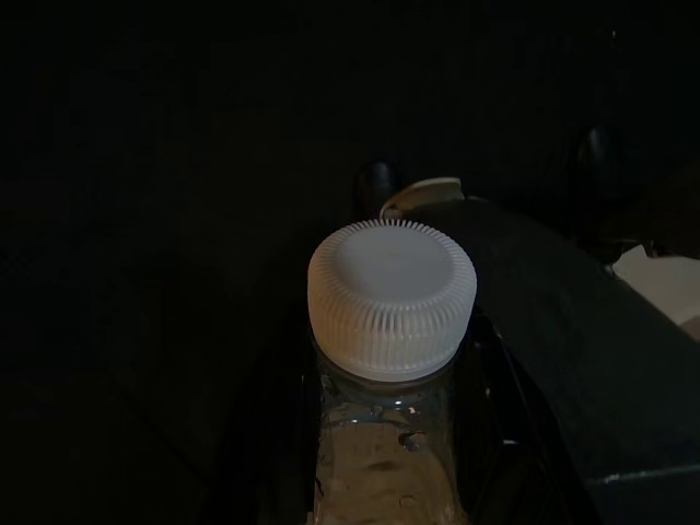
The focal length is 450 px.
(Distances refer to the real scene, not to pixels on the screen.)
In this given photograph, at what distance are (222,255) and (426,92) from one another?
1.111 feet

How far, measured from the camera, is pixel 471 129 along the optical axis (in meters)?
0.585

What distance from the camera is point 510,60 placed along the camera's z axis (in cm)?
56.6

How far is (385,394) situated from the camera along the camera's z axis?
7.4 centimetres

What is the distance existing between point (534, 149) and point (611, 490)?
1.886ft

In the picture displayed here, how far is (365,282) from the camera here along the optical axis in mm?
73

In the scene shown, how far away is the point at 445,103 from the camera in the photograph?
57.3 cm

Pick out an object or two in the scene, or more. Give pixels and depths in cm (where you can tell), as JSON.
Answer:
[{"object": "ribbed white cap", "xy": [393, 302], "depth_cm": 7.2}, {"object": "clear water bottle", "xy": [383, 469]}]

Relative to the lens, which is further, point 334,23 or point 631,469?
point 334,23

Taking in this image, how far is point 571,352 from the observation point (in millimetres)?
120

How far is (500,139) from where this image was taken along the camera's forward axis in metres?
0.591

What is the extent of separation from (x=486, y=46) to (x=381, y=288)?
58.1 cm

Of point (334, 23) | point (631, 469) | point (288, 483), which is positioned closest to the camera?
point (288, 483)

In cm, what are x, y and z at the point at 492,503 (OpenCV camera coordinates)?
(2.3, 3.9, 7.2)

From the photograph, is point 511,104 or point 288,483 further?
point 511,104

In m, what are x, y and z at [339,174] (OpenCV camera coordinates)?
(-0.019, -0.113, 0.584)

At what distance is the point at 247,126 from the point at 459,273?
53.5 cm

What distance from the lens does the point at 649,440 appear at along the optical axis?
0.099 metres
